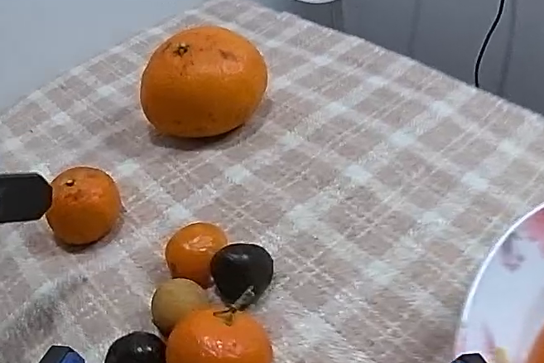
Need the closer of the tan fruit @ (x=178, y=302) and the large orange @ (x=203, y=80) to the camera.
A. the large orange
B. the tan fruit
B
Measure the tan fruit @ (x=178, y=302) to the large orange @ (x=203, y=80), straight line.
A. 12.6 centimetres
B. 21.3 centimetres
A
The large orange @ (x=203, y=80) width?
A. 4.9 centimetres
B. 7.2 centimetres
B
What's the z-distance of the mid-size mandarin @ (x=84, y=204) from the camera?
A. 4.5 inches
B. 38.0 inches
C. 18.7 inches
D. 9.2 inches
D
